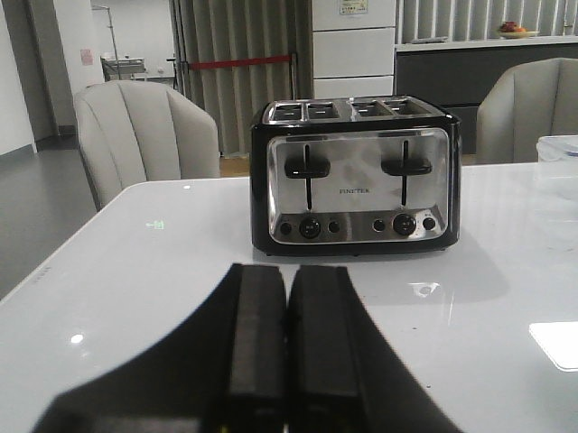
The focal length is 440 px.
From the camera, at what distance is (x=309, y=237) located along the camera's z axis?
0.544 m

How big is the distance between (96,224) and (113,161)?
736 millimetres

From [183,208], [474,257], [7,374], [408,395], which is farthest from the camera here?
[183,208]

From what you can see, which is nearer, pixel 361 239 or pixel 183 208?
pixel 361 239

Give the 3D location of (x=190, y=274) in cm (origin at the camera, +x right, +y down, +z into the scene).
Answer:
(-12.3, 9.7, 54.7)

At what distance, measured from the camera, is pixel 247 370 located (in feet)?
0.273

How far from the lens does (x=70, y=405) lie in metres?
0.067

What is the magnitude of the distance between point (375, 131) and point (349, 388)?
0.456m

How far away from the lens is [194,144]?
5.315ft

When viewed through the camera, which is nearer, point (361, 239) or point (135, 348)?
point (135, 348)

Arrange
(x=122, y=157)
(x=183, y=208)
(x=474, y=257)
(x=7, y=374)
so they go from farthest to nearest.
(x=122, y=157), (x=183, y=208), (x=474, y=257), (x=7, y=374)

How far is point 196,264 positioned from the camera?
22.50 inches

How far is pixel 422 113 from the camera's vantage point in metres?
0.546

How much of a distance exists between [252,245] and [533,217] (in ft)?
1.376

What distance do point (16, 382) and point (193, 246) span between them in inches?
10.82

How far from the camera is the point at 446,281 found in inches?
19.79

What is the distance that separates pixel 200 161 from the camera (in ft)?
5.336

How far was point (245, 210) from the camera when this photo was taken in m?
0.750

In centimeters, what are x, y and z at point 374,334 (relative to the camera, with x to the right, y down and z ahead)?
(1.8, 3.0, 9.5)

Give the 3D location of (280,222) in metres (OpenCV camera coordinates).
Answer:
(-0.012, 0.032, 0.549)

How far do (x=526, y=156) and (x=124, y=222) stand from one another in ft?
4.882

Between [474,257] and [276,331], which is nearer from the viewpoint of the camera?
[276,331]

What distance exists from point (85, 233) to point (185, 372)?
26.73 inches
